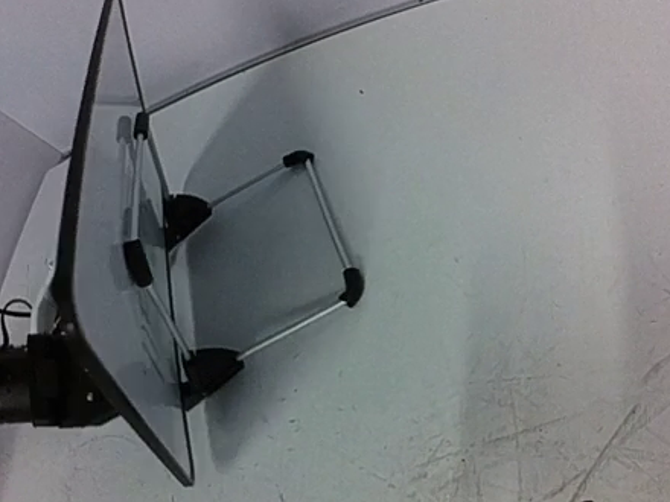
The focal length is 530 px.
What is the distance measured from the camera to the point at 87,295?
18.8cm

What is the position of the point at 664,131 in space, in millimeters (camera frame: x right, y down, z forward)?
(199, -76, 271)

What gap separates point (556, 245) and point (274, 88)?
33.6cm

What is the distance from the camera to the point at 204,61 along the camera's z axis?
2.040ft

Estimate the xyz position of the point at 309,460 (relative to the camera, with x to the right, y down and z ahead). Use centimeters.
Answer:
(-1.6, 12.7, 30.2)

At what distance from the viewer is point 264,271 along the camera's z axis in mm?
398

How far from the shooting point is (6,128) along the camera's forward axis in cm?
77.4

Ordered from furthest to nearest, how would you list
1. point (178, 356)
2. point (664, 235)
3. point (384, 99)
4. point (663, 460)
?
point (384, 99) > point (178, 356) > point (664, 235) > point (663, 460)

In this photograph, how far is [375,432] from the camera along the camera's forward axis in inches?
11.33

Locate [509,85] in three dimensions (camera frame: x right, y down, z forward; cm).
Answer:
(12.4, -12.0, 35.2)

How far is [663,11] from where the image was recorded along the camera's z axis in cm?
30.7

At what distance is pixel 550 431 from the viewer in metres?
0.236

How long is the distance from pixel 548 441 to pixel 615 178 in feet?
0.513

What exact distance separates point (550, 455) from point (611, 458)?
0.031 meters

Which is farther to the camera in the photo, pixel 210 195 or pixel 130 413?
pixel 210 195

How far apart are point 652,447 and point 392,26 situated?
0.404 m

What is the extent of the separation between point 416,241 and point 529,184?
0.080 m

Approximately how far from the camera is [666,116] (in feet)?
0.901

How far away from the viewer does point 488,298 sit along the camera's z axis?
0.949 ft

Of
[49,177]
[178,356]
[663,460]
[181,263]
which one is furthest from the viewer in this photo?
[49,177]

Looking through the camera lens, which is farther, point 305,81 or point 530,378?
point 305,81

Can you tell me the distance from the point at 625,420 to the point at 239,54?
1.845 ft

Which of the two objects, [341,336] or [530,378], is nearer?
[530,378]
